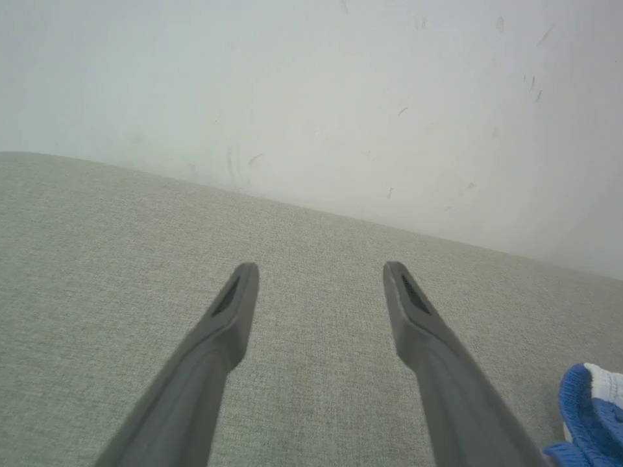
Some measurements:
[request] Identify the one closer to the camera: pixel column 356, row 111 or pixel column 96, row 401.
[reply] Pixel column 96, row 401
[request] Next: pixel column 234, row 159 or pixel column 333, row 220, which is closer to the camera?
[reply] Pixel column 333, row 220
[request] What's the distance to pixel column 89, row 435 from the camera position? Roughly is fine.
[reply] Roughly 155 mm
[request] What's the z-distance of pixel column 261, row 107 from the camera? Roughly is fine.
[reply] Roughly 467 mm
